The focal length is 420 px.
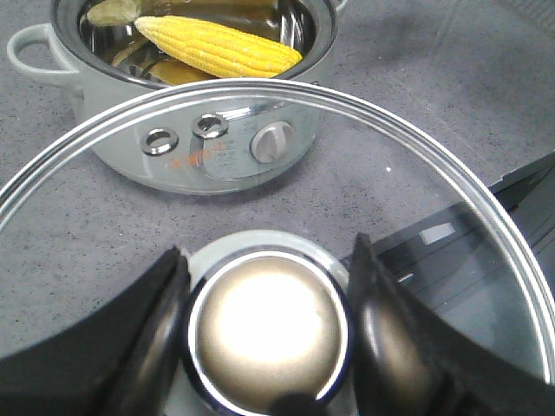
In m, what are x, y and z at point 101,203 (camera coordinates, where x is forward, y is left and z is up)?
(0.392, 0.162, -0.013)

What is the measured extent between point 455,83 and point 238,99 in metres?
0.45

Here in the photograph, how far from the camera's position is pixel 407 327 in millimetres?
85

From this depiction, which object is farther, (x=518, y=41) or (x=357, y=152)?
(x=518, y=41)

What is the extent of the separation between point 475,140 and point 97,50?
411 millimetres

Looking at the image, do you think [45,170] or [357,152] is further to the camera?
[357,152]

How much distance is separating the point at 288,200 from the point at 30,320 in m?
0.23

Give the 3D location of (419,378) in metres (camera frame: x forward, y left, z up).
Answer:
(0.077, -0.025, -0.034)

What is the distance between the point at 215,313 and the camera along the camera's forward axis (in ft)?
0.34

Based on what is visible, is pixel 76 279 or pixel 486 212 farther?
pixel 76 279

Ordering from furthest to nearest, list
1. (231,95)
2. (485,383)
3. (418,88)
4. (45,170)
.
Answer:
(418,88) > (231,95) > (45,170) > (485,383)

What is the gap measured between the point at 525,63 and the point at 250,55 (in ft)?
1.42

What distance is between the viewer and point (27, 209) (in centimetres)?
38.1

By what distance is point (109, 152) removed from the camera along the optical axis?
0.36 m

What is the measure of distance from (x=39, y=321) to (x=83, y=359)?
29.9cm

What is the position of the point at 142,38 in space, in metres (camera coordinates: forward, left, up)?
(0.456, 0.144, 0.160)

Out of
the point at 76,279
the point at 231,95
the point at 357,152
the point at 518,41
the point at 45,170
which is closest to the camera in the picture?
the point at 45,170

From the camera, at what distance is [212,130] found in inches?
12.40

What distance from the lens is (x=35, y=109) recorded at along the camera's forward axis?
461 mm

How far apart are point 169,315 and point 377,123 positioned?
0.461ft

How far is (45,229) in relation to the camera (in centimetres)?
37.0

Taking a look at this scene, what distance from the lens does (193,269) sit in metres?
0.12

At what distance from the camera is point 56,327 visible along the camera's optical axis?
318 mm
